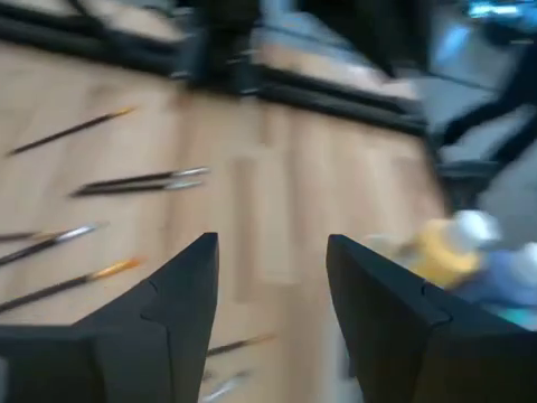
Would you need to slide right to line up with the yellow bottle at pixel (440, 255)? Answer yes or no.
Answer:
Yes.
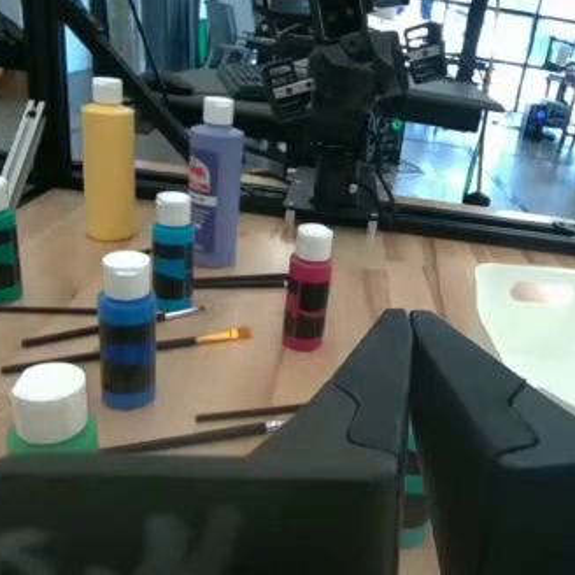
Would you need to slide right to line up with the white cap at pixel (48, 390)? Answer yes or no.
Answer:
No.
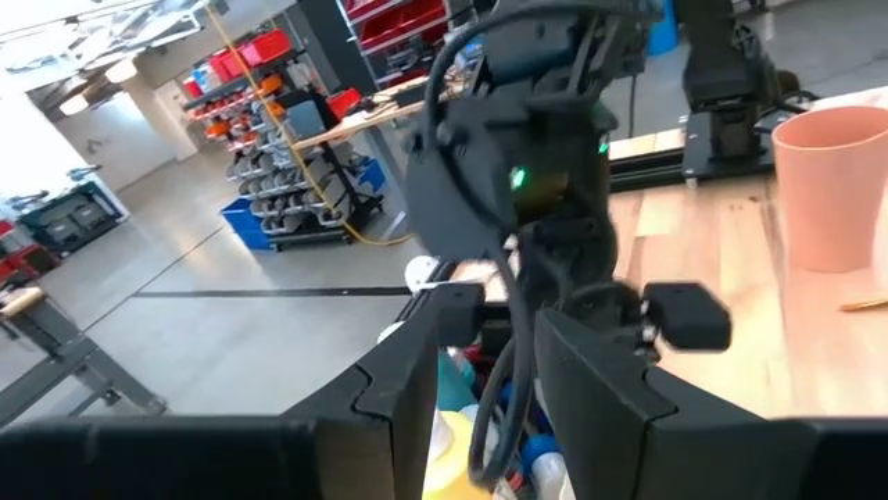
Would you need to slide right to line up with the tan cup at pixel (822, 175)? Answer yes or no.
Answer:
Yes.
